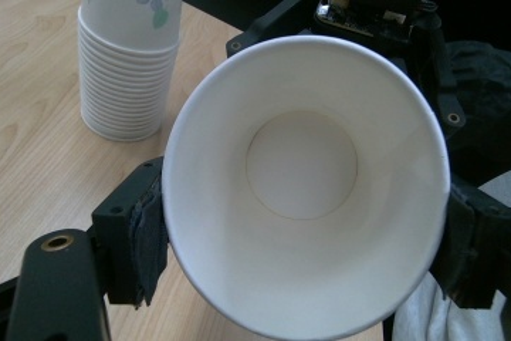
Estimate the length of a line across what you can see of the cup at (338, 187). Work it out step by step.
Physical span ≈ 7.3 cm
Endpoints: (163, 187), (449, 187)
Span in pixels = 449 − 163 = 286 px
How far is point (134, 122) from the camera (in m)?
0.270
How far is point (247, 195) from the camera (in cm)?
13.1
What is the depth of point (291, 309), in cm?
8.3
